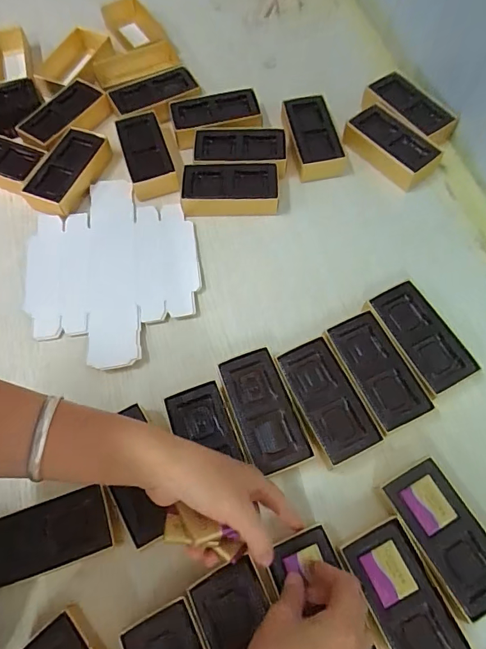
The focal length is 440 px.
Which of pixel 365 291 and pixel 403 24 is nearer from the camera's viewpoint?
pixel 365 291

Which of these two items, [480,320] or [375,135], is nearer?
[480,320]

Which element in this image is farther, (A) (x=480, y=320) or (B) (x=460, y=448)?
(A) (x=480, y=320)

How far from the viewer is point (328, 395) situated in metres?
0.41

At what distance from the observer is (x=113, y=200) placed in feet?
1.76

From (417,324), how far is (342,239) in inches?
5.39

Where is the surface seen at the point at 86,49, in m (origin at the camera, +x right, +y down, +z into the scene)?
(-0.231, -0.405, 0.644)

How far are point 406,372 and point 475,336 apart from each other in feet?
0.34

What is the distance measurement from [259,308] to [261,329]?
2.5cm

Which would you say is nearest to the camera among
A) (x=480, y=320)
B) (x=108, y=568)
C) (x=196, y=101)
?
(x=108, y=568)

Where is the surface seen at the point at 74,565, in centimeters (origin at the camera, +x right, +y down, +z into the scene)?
(-14.8, 21.2, 38.1)

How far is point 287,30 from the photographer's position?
2.174 feet

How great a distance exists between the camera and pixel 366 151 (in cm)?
54.1

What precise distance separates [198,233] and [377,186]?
8.85 inches

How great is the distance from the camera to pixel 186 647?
328 mm

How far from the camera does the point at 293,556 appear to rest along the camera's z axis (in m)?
0.35

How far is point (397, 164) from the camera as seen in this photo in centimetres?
53.1

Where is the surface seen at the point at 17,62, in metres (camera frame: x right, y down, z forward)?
(-0.351, -0.409, 0.680)

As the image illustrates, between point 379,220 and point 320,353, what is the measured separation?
19.8 centimetres

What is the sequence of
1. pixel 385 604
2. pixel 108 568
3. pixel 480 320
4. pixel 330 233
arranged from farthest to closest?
pixel 330 233 > pixel 480 320 > pixel 108 568 > pixel 385 604

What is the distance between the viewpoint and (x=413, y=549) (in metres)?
0.35

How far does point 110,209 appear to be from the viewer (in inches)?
20.94

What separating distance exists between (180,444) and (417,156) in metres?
0.44
